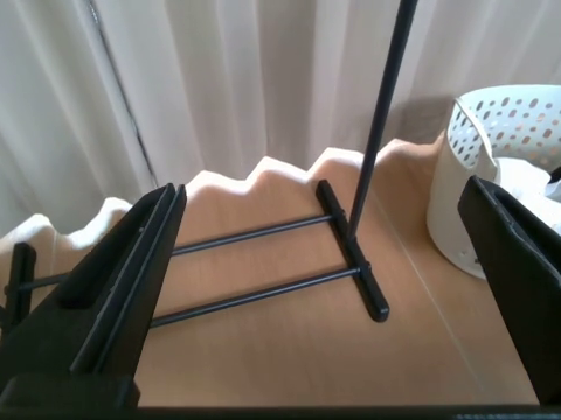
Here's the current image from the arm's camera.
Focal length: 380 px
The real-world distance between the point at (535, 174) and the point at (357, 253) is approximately 41.2 cm.
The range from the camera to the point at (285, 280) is 90.8 cm.
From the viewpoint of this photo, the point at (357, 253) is 91.6 cm away.
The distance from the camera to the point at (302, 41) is 81.8 cm.
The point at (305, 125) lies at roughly 98.5 cm from the camera.
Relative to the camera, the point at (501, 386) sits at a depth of 75.0 cm.
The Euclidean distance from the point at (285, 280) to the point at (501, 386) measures 50.0 cm.
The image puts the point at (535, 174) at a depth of 64.0 cm.
